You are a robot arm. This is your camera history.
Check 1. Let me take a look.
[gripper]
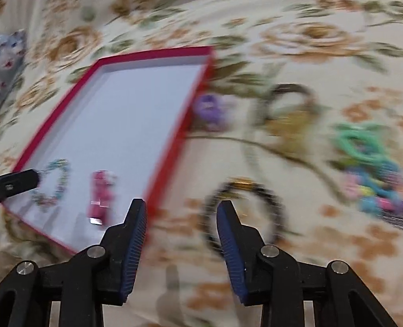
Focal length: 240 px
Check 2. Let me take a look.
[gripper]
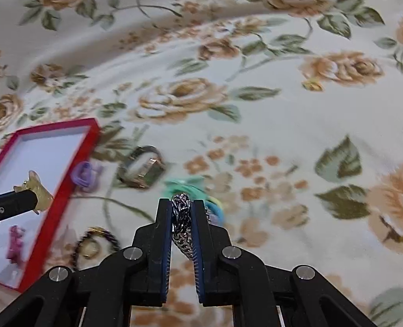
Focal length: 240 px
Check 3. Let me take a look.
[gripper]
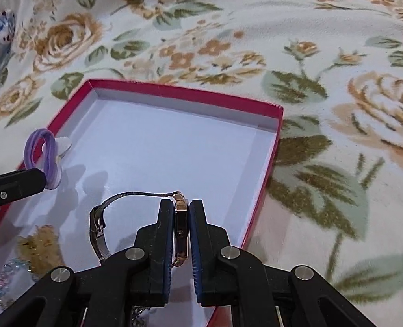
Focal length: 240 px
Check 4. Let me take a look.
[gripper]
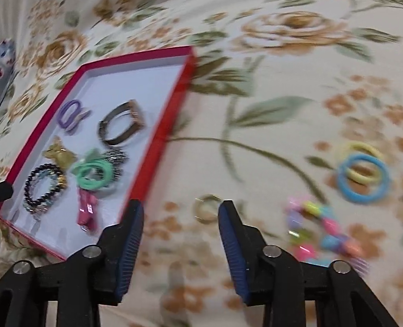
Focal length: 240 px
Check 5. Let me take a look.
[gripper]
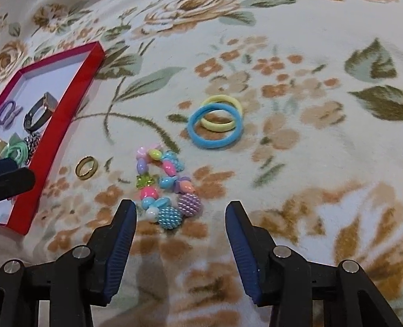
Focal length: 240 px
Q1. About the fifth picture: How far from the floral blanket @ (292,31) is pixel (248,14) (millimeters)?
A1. 68

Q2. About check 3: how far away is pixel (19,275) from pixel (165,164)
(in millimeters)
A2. 174

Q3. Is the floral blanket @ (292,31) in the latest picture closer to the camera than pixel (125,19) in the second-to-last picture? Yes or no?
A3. yes

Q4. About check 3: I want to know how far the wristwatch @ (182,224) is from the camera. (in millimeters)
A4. 116

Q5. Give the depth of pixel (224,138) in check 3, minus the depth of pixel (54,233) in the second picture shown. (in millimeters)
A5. -44

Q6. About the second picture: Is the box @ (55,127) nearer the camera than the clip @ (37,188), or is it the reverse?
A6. clip

